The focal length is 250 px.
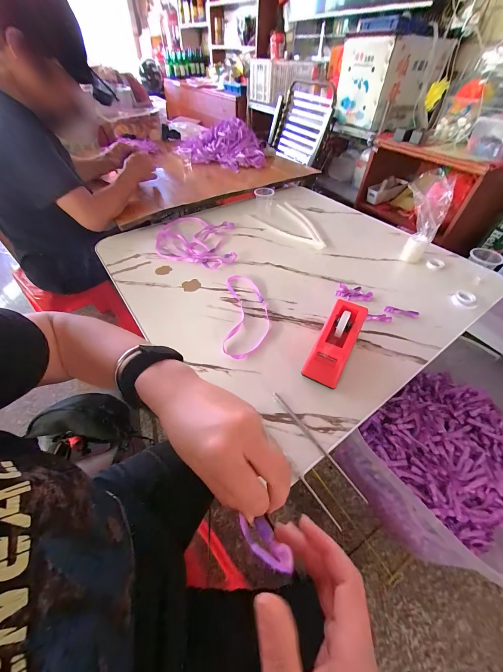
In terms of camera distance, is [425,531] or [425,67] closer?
[425,531]

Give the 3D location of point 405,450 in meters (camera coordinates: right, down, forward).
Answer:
(0.347, 0.257, 0.559)

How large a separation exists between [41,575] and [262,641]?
5.69 inches

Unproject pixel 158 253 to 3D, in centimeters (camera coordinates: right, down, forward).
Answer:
(-25.9, -22.9, 69.4)

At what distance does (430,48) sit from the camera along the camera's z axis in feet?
4.111

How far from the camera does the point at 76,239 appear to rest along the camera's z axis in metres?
0.885

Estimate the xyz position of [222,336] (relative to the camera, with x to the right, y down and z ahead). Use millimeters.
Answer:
(-56, 0, 482)

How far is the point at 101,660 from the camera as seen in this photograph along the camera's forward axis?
0.156m

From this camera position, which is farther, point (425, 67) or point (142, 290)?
point (425, 67)

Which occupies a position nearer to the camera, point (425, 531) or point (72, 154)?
point (425, 531)

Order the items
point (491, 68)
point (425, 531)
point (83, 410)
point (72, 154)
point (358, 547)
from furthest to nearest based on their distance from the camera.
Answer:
point (491, 68) > point (72, 154) > point (358, 547) > point (83, 410) > point (425, 531)

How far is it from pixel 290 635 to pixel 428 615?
3.545 ft

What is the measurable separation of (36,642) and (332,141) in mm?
2528

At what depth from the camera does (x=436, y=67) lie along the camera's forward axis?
4.516ft

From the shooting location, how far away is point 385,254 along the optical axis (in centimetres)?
76.8

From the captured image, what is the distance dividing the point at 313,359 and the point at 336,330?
0.224 feet

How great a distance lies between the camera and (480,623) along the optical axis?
0.773m

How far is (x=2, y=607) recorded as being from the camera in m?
0.144

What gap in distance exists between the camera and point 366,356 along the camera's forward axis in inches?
18.19

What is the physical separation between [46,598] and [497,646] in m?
1.291

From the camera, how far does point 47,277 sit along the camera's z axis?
3.261 feet

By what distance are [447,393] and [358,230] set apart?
551mm

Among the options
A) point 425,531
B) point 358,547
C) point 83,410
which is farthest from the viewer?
point 358,547
